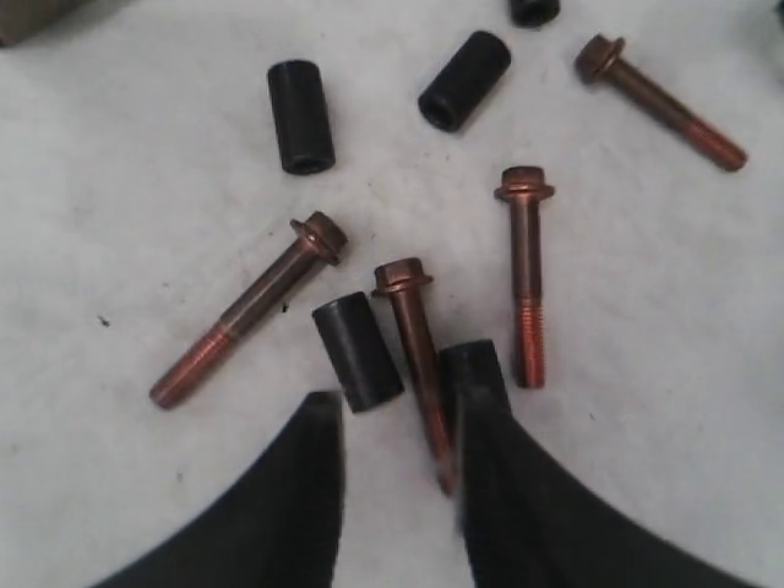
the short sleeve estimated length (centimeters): 3.5
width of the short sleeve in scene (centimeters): 1.8
